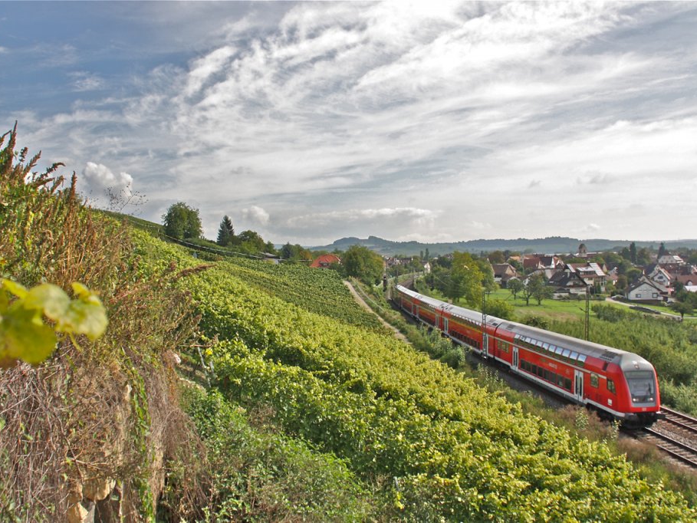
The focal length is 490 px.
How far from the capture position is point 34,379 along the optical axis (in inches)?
150

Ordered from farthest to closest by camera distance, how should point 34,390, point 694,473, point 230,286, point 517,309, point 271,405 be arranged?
point 517,309, point 230,286, point 694,473, point 271,405, point 34,390

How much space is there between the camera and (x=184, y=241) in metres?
50.8

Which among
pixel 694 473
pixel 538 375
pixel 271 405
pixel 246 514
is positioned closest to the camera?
pixel 246 514

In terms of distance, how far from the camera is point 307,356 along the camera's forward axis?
40.5 feet

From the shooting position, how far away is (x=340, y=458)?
844 cm

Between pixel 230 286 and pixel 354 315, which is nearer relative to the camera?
pixel 230 286

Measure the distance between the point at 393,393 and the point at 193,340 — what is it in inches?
181

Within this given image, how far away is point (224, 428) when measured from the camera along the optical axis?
6590 mm

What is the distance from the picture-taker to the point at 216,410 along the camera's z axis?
7.16m

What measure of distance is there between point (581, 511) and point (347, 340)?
8.83 metres

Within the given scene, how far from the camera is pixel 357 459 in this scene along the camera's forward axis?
832 centimetres

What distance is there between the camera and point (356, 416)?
8819mm

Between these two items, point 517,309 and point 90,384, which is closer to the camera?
point 90,384

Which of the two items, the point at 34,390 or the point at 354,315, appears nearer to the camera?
the point at 34,390

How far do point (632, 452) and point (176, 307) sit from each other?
13942 mm

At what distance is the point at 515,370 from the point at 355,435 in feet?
56.1

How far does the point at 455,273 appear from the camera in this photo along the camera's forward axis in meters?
64.9

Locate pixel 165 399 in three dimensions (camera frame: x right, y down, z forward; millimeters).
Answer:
(-1976, 1485, 5309)

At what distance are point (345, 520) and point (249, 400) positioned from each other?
3.87 m

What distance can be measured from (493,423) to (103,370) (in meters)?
8.41

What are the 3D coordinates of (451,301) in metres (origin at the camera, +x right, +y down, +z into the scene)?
(14.05, 5.53, 67.36)

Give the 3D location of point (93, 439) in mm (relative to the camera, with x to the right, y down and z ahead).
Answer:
(-2130, 1487, 4122)
